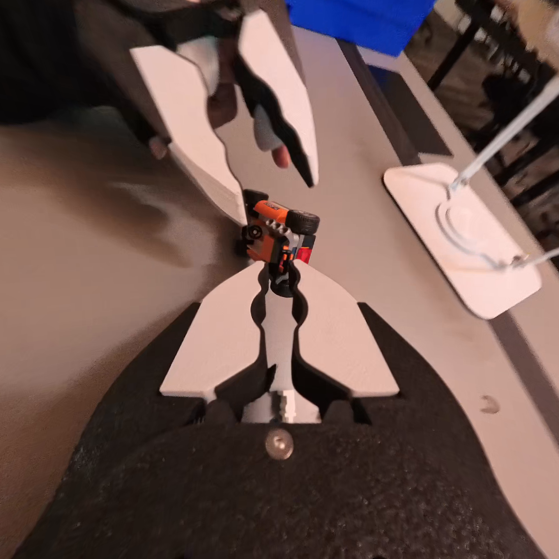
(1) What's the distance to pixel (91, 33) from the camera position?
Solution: 102 millimetres
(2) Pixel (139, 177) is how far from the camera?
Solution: 222 millimetres
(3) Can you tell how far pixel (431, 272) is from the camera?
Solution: 275 millimetres
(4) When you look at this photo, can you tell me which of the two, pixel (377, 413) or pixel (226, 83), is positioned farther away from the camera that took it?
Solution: pixel (226, 83)
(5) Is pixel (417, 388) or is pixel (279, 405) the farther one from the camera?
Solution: pixel (279, 405)
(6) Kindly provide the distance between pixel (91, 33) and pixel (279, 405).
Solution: 227 millimetres
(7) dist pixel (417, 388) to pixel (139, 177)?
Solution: 264 millimetres
